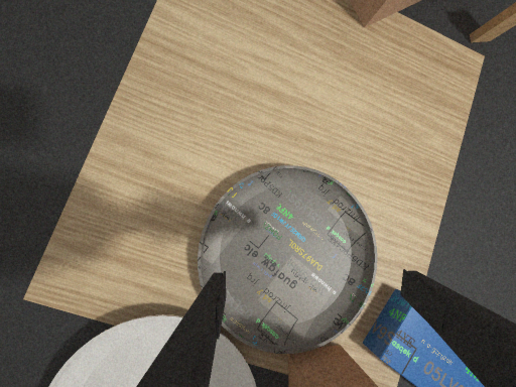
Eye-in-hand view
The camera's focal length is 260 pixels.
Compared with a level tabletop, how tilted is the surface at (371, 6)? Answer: 90 deg
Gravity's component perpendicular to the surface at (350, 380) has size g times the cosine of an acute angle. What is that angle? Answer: 90 deg
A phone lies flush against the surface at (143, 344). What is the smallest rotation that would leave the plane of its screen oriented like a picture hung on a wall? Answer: 90 deg
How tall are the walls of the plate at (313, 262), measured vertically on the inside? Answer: 14 mm
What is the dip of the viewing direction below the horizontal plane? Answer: 80 deg
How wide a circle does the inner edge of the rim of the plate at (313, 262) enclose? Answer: 159 mm
